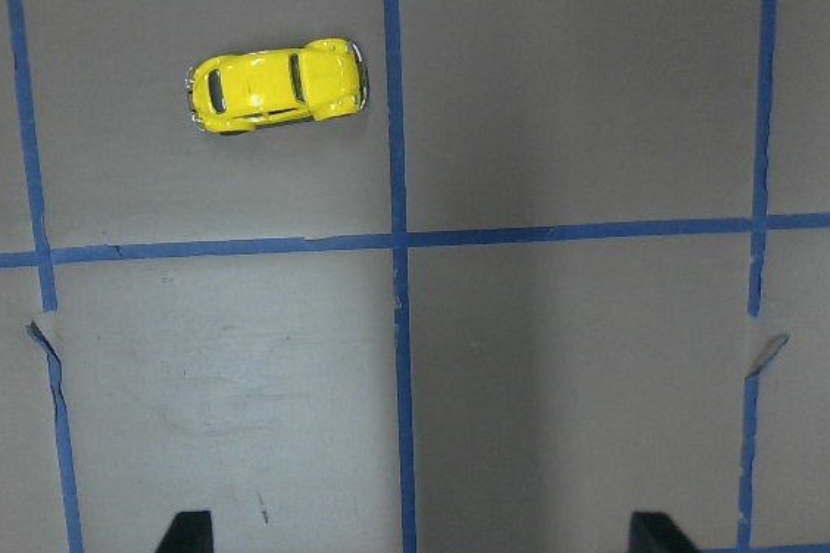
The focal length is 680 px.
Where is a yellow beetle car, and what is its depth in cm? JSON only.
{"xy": [318, 81], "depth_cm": 41.8}
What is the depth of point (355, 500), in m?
0.490
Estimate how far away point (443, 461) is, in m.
0.485
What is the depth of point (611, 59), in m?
0.443
